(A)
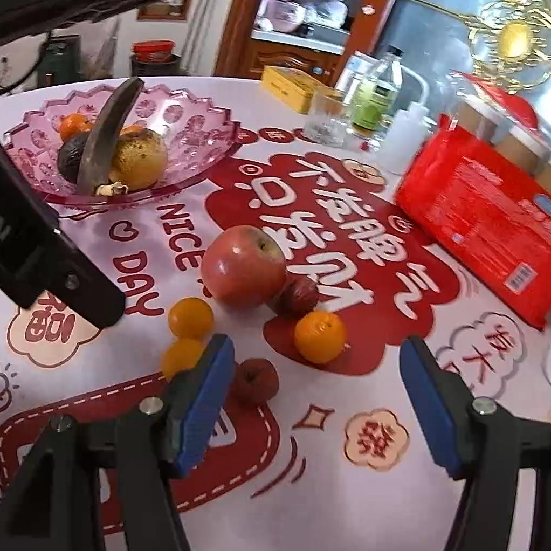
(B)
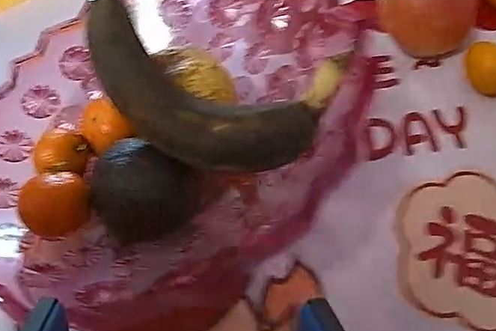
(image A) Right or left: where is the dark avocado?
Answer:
left
